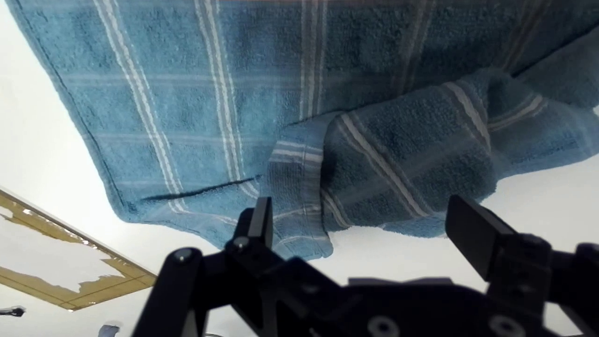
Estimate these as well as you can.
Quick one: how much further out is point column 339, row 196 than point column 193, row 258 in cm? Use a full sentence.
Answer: The distance from the camera to point column 339, row 196 exceeds that to point column 193, row 258 by 13.2 centimeters.
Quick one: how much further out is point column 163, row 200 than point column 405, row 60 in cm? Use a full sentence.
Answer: The distance from the camera to point column 163, row 200 exceeds that to point column 405, row 60 by 8.3 centimeters.
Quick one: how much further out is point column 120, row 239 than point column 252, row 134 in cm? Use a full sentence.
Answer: The distance from the camera to point column 120, row 239 exceeds that to point column 252, row 134 by 11.7 centimeters.
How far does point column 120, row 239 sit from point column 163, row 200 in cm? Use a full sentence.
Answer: Point column 163, row 200 and point column 120, row 239 are 12.1 centimeters apart.
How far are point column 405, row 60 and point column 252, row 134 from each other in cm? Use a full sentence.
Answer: The distance from point column 405, row 60 to point column 252, row 134 is 11.3 centimeters.
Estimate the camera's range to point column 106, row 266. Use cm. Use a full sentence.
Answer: The z-distance from the camera to point column 106, row 266 is 38.8 centimeters.
